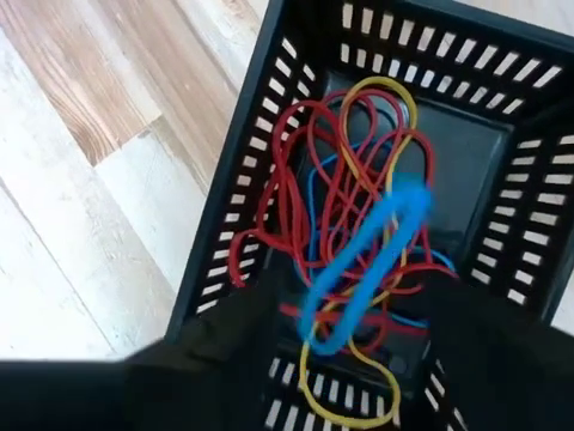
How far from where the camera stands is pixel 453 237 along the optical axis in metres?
0.162

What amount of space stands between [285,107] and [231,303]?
88 mm

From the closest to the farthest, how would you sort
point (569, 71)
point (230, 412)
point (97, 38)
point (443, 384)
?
point (230, 412), point (569, 71), point (443, 384), point (97, 38)

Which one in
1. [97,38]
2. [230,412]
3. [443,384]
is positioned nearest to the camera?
[230,412]

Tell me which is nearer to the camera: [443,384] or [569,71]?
[569,71]

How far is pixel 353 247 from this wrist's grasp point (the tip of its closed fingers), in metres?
0.047

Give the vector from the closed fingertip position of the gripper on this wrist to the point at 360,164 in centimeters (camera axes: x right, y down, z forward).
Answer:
(1.1, -3.9, 4.6)

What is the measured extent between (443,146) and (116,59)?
0.511 ft

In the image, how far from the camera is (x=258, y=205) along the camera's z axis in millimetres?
155

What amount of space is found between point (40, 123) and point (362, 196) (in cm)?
16.1

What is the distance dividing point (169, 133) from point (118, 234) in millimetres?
55

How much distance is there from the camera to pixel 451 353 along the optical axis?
0.085 m

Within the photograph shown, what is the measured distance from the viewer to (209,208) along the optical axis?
0.419 ft

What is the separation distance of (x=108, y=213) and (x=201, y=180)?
1.97 inches

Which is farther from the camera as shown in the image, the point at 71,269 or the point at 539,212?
the point at 71,269

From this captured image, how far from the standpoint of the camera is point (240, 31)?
0.582 feet

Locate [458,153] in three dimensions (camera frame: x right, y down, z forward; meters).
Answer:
(0.073, -0.026, 0.160)

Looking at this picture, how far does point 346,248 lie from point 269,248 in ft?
0.126

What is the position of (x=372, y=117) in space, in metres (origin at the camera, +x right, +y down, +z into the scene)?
(0.036, -0.041, 0.160)

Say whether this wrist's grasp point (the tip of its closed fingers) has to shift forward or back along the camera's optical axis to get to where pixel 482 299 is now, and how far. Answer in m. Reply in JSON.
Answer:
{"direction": "back", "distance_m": 0.028}

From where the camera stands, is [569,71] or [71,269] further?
[71,269]

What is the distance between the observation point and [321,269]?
161mm

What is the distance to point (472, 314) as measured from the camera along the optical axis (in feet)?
0.245

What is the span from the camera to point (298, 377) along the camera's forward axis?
0.162 m

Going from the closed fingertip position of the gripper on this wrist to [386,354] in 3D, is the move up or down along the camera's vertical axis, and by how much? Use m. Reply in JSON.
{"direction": "down", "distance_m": 0.044}

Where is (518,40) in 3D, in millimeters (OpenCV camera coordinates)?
(69, -52, 110)

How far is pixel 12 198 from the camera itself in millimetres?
203
